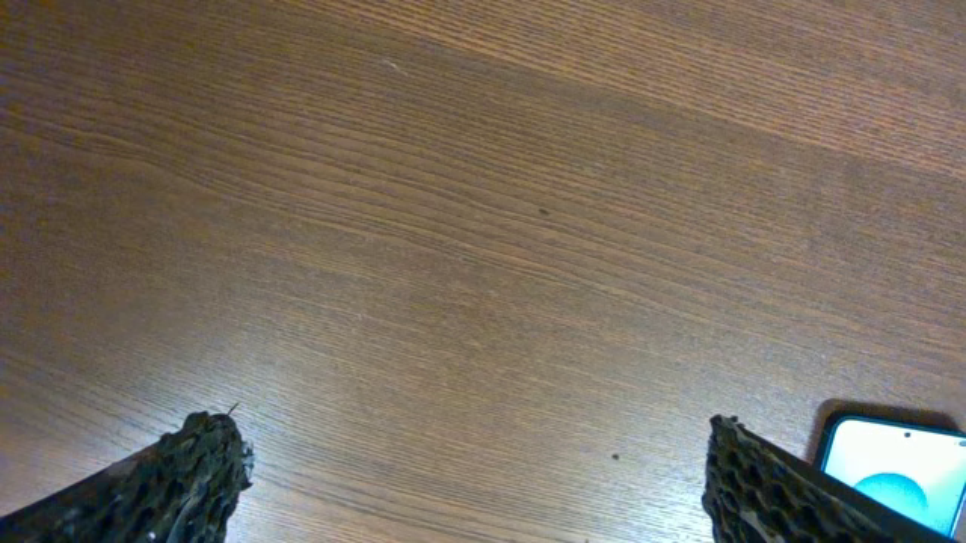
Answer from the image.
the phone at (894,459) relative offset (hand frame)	Right: 9 inches, down: 5 inches, forward: 5 inches.
